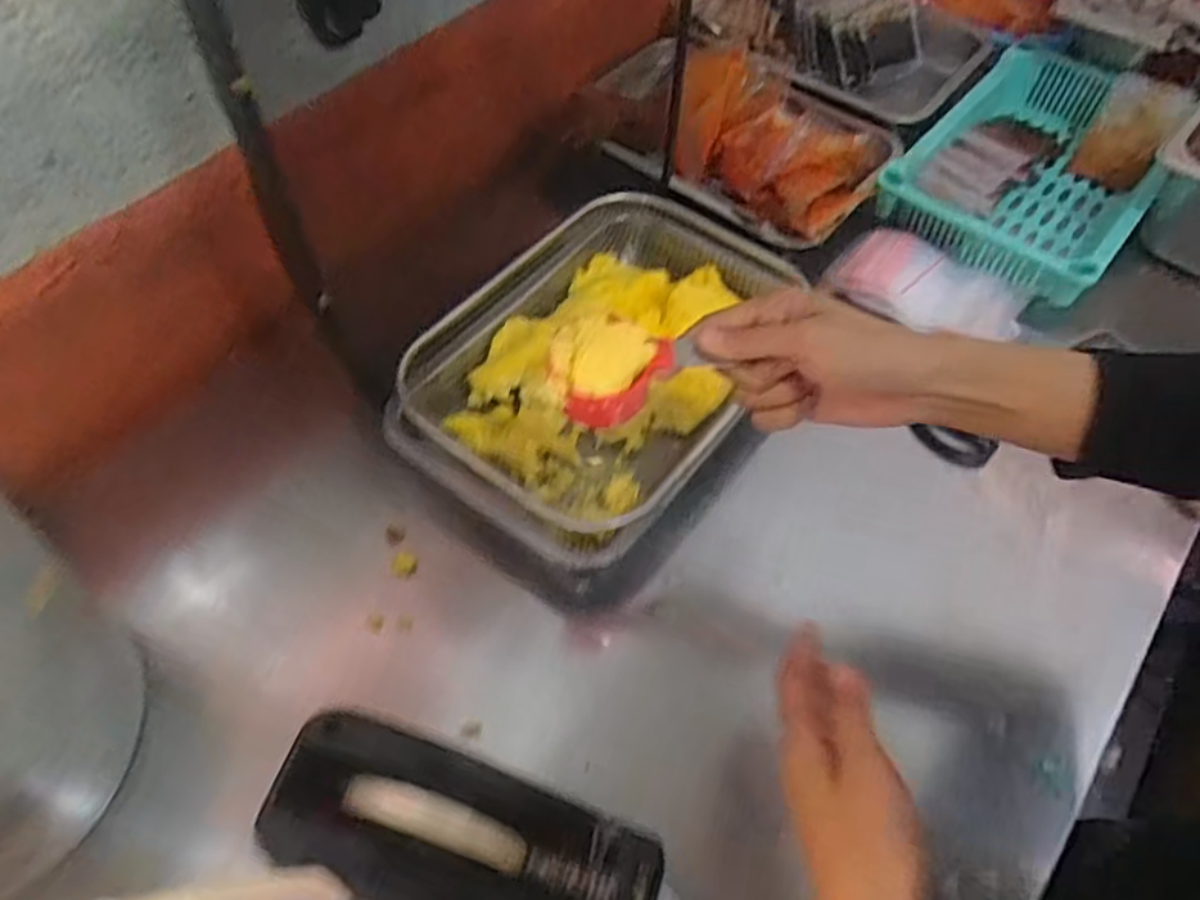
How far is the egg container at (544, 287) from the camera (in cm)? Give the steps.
Opposite edges: (700, 216), (479, 514)
Real size ≈ 28.3 cm
Size in the image = sqrt((700 - 479)^2 + (514 - 216)^2) = 371 px
Focal length ≈ 800 px
Depth = focal length * real size / size in the image = 800 * 28.3 / 371 = 61.0 cm
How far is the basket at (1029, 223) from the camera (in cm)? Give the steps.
Opposite edges: (889, 162), (1102, 276)
Real size ≈ 23.1 cm
Size in the image = sqrt((1102 - 889)^2 + (276 - 162)^2) = 242 px
Depth = focal length * real size / size in the image = 800 * 23.1 / 242 = 76.4 cm
